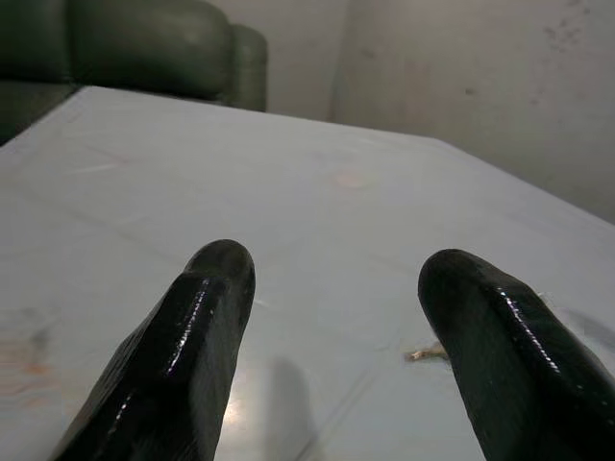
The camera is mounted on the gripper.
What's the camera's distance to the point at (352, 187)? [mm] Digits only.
479
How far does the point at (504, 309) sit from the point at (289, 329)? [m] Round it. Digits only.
0.17
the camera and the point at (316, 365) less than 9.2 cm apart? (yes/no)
no
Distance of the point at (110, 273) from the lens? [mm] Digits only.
241
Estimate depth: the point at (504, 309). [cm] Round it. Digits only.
7
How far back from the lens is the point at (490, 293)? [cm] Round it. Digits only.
7
